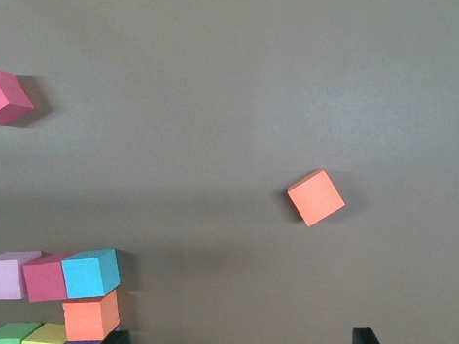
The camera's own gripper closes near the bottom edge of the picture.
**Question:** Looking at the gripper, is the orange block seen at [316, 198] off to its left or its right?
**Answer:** right

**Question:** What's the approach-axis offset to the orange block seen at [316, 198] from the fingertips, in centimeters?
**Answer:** 38.1

